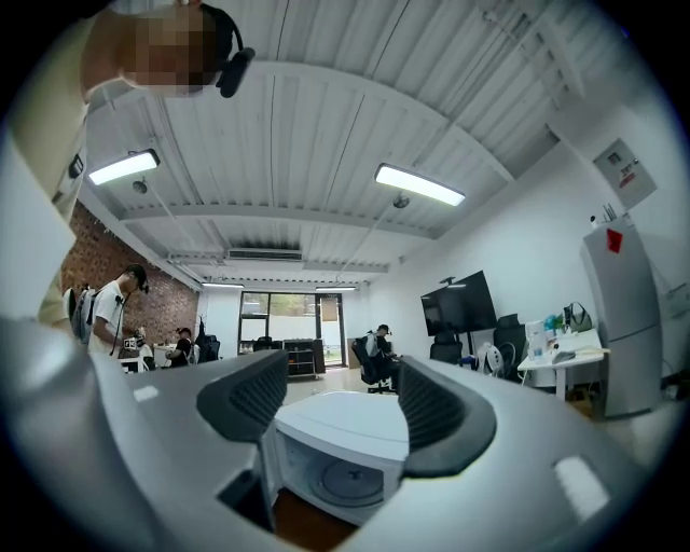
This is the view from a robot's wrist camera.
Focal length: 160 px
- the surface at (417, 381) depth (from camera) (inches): 2.5
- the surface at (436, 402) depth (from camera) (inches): 2.0
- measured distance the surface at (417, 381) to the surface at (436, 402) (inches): 0.5
